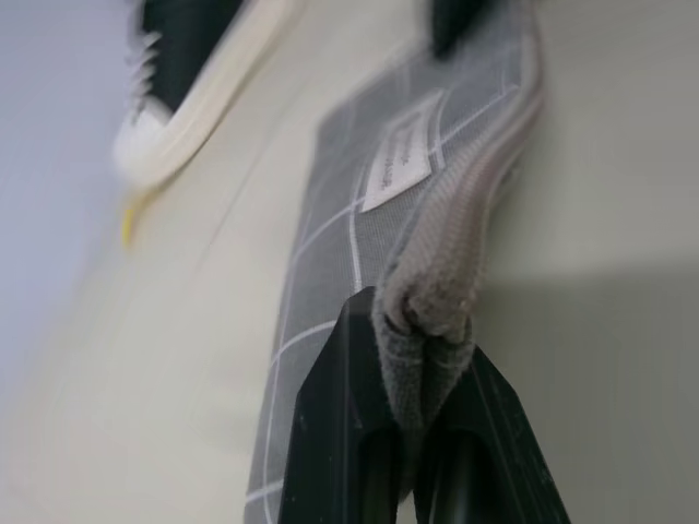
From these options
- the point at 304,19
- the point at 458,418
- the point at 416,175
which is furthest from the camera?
the point at 304,19

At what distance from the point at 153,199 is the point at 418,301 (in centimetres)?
46.6

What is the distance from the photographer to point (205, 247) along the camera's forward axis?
0.28 m

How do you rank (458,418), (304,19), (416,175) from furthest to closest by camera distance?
1. (304,19)
2. (416,175)
3. (458,418)

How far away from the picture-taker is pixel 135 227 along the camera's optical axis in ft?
1.53

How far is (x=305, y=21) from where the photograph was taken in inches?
15.05

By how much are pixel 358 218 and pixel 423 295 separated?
0.07 metres

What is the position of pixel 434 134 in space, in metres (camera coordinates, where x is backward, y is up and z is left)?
(-0.127, 0.038, -0.025)

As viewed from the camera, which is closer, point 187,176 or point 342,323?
point 342,323

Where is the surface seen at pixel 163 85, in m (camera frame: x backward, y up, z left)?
(-0.408, 0.170, 0.176)

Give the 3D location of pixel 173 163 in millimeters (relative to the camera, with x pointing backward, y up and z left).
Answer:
(-429, 101, 175)

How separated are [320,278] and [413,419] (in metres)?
0.07

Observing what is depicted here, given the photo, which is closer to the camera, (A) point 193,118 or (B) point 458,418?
(B) point 458,418

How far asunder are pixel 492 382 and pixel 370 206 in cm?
7.3

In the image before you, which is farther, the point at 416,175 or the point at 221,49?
the point at 221,49

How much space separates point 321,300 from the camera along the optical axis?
0.402 feet

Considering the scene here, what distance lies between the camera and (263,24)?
1.390ft

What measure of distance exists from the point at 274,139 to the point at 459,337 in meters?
0.26

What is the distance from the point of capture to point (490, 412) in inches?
2.37

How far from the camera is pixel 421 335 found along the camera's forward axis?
2.43 inches

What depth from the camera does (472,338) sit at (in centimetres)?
6.4

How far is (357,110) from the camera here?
0.20 m

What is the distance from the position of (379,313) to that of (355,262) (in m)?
0.05
